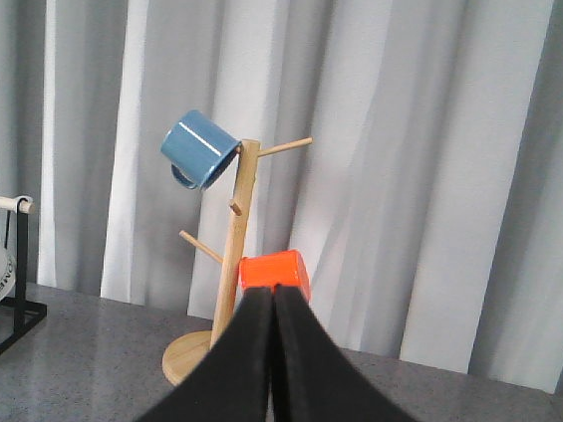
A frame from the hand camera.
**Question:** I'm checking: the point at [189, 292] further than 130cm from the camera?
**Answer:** Nope.

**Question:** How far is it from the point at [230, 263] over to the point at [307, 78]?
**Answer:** 27.0cm.

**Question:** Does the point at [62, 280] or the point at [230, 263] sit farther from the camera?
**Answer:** The point at [62, 280].

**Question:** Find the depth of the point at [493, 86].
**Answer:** 59.3cm.

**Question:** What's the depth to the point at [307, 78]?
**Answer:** 65.8cm.

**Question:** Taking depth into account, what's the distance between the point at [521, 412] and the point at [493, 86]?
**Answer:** 41.1cm.

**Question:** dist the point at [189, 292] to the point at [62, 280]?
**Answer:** 19.6cm.

